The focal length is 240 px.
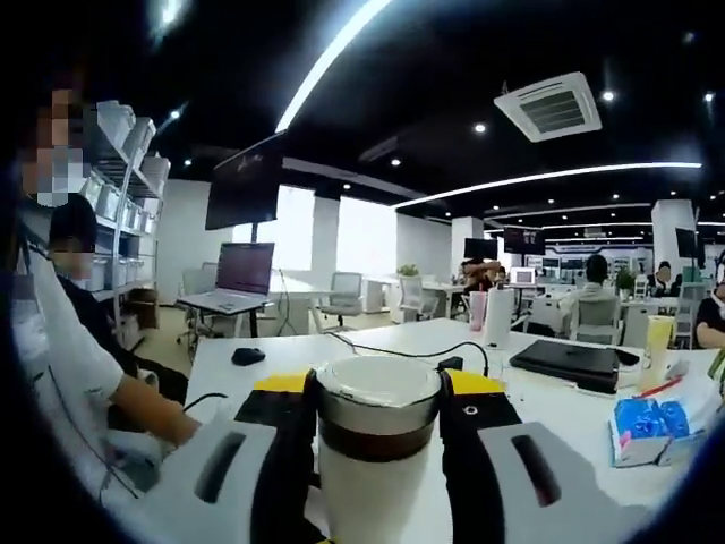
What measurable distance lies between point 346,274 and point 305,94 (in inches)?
97.89

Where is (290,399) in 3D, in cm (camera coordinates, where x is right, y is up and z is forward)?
(-3.2, -5.1, 7.5)

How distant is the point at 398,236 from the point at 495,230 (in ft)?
9.043

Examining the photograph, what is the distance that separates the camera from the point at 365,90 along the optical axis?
213.0 centimetres

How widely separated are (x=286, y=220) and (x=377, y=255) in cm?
237.0

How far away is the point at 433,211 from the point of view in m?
6.251

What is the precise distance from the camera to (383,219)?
5.983 meters

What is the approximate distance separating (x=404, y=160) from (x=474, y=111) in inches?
68.16

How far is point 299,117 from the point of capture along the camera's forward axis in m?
2.647

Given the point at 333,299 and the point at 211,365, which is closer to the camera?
the point at 211,365

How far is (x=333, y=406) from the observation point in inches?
3.19

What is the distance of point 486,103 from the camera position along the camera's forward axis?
201.5cm

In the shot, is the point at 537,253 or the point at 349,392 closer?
the point at 349,392

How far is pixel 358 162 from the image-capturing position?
13.238 feet

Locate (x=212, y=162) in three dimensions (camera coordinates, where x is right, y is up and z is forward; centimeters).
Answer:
(-308.3, 189.9, 343.8)

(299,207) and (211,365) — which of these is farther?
(299,207)

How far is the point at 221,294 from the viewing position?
905 mm

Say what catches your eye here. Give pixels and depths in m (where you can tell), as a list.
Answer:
- brown band (373, 440)
- closed laptop (572, 363)
- black cable (419, 354)
- person (68, 340)
- mouse (248, 355): 0.533 m
- pale round lid (377, 385)
